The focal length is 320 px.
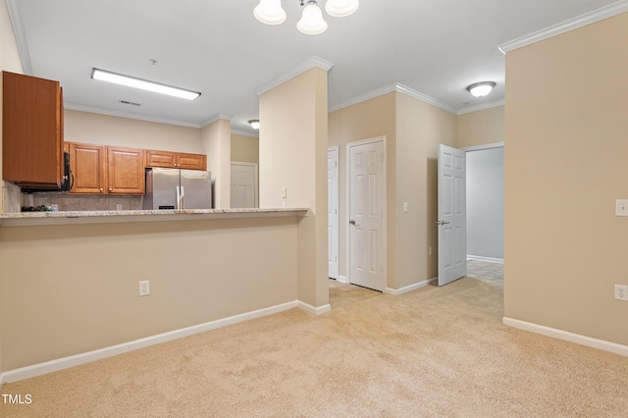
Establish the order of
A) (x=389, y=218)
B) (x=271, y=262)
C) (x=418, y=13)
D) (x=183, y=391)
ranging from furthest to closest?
(x=389, y=218)
(x=271, y=262)
(x=418, y=13)
(x=183, y=391)

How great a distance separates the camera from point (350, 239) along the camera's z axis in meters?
4.53

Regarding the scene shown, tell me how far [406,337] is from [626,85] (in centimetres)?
252

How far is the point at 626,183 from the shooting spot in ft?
7.73

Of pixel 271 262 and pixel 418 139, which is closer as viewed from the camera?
pixel 271 262

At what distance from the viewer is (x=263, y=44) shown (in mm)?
2943

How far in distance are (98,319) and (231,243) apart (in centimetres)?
116

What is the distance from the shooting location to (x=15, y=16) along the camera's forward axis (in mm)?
2400

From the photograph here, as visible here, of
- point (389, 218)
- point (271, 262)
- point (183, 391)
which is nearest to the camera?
point (183, 391)

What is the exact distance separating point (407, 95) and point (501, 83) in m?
1.09

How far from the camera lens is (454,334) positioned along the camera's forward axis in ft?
9.01

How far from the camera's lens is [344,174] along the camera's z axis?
15.0 feet

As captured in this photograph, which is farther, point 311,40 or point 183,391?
point 311,40

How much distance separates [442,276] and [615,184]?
229 centimetres

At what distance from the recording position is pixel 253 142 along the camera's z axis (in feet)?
21.6

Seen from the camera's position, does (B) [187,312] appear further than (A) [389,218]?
No

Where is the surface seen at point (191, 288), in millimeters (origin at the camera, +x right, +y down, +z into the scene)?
(-1067, 698, 2803)

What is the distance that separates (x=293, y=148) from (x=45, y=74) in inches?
112

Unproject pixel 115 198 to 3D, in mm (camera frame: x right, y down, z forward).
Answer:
(-3161, -164, 5105)

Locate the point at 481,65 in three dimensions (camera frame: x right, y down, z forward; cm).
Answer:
(176, -151, 338)

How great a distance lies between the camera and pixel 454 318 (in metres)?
3.13

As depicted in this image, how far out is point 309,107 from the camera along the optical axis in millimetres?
3277

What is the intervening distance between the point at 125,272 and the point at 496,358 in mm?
2835
